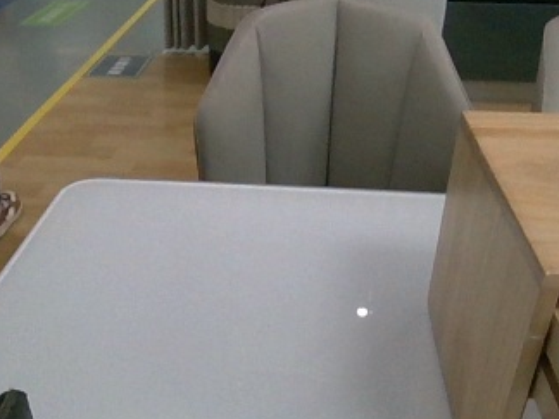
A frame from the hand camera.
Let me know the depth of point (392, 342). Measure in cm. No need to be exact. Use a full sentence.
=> Point (392, 342) appears at a camera distance of 67 cm.
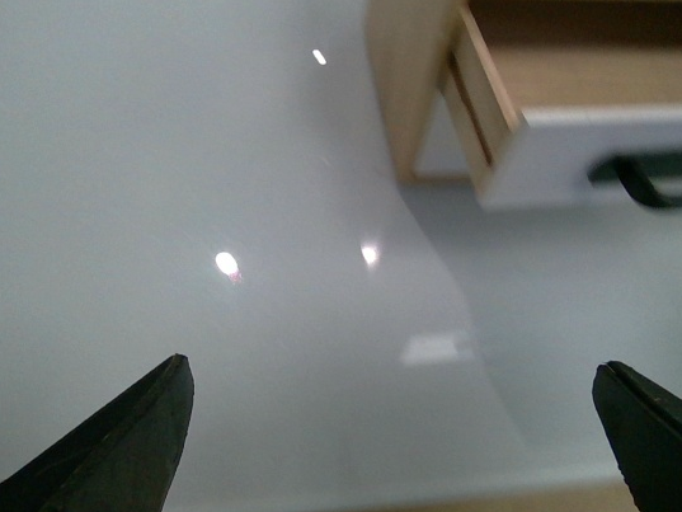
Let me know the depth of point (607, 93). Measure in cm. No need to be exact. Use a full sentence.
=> Point (607, 93) appears at a camera distance of 37 cm.
